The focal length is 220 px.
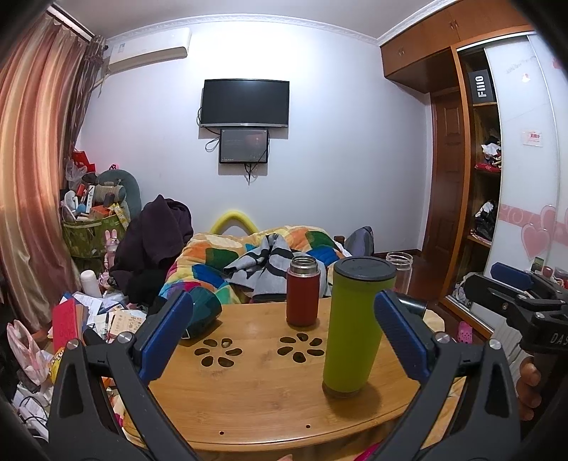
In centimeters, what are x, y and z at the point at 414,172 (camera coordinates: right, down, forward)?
(150.4, -66.0, 215.8)

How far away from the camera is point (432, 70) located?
130.0cm

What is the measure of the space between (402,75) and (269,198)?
1.959m

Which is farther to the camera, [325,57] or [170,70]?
[325,57]

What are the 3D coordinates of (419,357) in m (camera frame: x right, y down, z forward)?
(0.051, 0.049, 0.060)

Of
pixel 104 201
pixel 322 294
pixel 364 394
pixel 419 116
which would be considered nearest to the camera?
pixel 364 394

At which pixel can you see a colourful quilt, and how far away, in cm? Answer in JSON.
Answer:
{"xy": [220, 256], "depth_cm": 91.9}

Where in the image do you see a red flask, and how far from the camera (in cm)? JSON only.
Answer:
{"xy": [302, 294], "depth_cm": 37.3}

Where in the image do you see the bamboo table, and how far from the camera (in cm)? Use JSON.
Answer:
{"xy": [255, 400], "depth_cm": 21.5}

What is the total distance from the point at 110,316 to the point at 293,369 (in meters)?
0.699

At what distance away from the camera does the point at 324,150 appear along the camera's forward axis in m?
1.898

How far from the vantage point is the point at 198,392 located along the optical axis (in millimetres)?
215

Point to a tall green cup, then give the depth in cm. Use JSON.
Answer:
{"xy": [355, 326], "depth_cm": 18.8}

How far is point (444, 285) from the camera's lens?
133.2 cm

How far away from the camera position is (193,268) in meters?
0.798

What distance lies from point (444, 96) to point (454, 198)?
120.3cm

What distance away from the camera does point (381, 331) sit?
194 mm

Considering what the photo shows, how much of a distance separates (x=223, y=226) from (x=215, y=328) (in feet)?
5.205

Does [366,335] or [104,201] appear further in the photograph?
[104,201]

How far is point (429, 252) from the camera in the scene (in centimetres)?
224.1

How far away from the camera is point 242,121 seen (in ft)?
5.370
